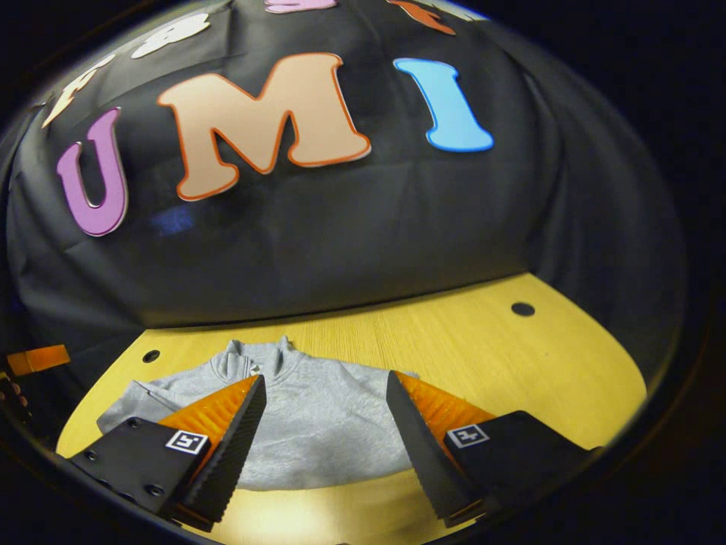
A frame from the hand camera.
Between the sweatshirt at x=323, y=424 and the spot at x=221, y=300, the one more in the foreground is the sweatshirt at x=323, y=424.
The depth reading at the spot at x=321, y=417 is 245 mm.
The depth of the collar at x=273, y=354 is 371 mm.
